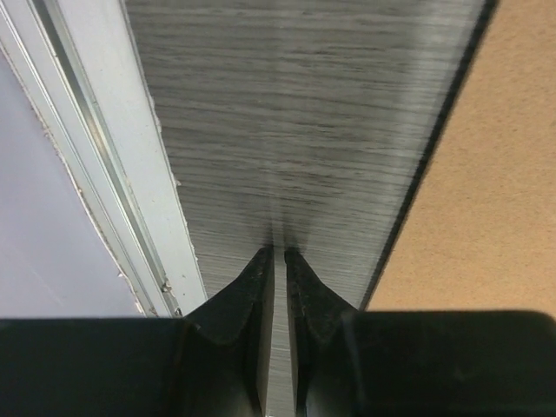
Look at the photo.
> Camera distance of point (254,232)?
0.142 m
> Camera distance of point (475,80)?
0.084 m
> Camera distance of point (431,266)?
0.133 m
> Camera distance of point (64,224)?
0.216 m
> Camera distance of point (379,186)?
0.114 m
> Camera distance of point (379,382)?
0.030 m
